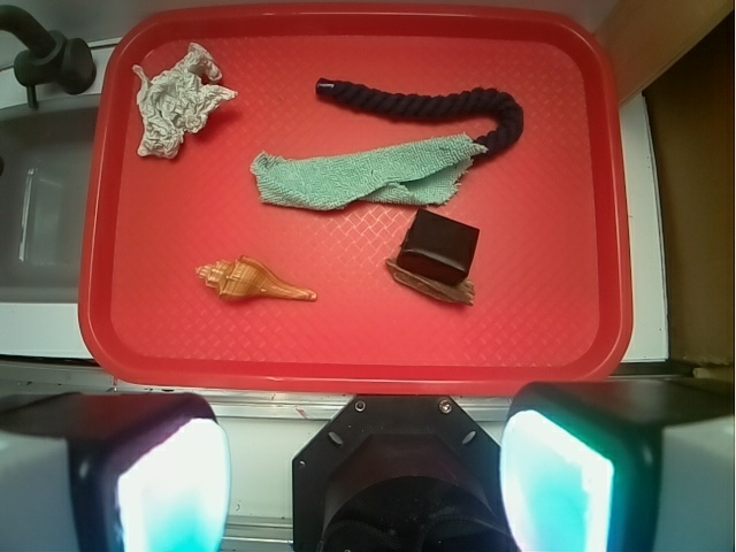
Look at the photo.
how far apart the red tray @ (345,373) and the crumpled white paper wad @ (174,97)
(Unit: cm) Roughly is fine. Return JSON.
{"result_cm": 25}

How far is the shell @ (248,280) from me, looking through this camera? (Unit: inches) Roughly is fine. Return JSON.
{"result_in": 11}

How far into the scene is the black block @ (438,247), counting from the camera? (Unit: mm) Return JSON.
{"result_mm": 257}

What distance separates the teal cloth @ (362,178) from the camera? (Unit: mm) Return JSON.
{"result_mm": 283}

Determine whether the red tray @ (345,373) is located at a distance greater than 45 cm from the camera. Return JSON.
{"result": false}

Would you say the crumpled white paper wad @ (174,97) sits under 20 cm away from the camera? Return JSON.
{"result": false}

